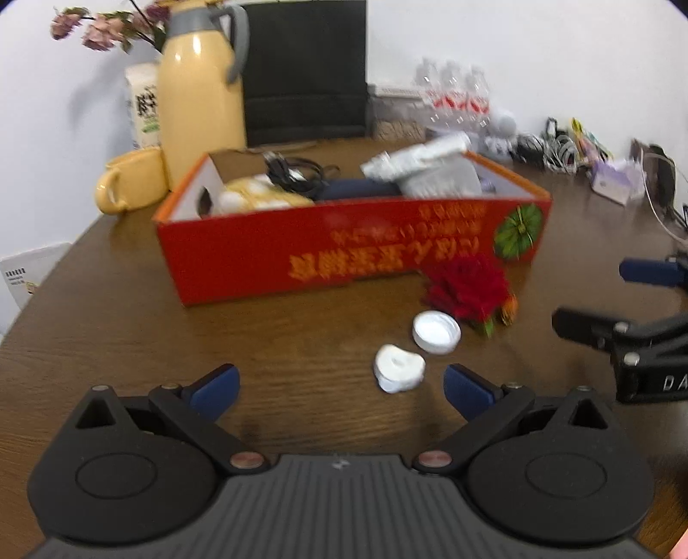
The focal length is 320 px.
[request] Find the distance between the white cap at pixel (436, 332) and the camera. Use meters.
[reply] About 0.196 meters.
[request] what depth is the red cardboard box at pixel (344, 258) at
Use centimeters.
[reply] That's 22.9 centimeters.
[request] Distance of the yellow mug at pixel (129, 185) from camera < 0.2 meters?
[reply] nope
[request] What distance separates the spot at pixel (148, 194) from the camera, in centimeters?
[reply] About 40.8 centimeters.
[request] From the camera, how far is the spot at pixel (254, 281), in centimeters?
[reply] Looks like 22.4 centimeters.
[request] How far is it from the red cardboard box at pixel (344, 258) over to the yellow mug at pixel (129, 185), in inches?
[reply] I'd say 14.6 inches.
